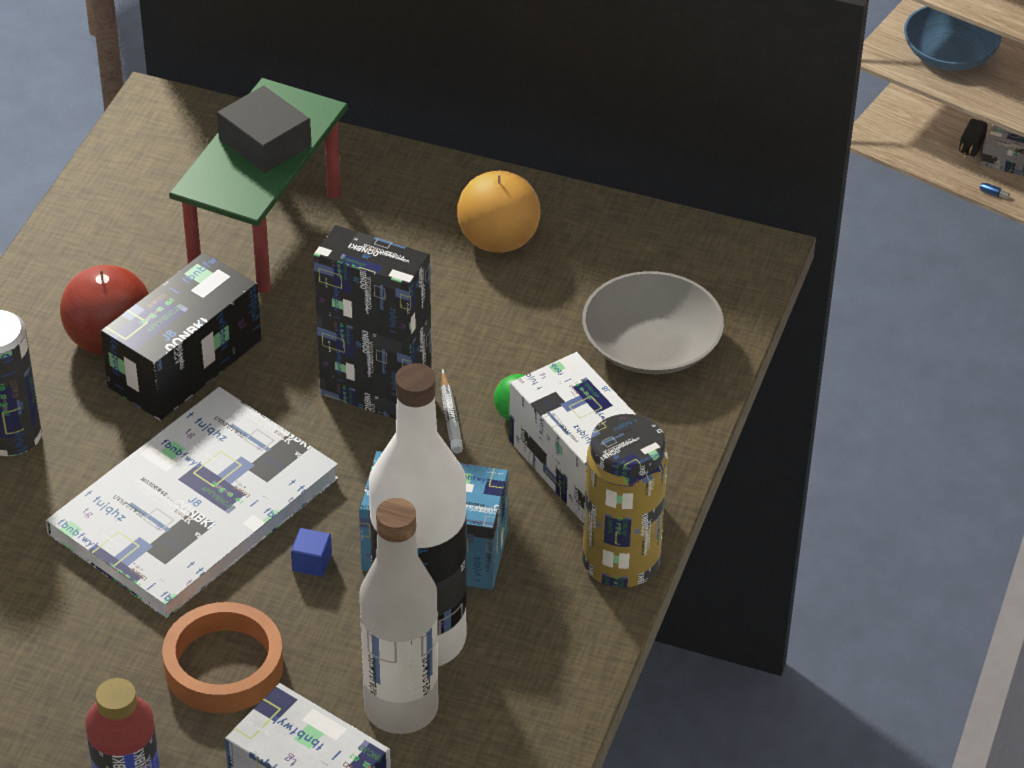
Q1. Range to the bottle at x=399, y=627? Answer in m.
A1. Approx. 2.19 meters.

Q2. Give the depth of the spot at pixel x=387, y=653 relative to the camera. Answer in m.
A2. Approx. 2.22 meters.

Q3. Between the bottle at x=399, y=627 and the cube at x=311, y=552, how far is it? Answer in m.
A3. Approx. 0.21 meters.

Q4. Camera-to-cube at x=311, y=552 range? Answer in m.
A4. Approx. 2.39 meters.

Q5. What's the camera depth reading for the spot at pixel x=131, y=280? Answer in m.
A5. Approx. 2.55 meters.

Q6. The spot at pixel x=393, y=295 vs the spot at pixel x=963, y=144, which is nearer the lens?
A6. The spot at pixel x=393, y=295.

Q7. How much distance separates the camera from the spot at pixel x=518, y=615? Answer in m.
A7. Approx. 2.38 meters.

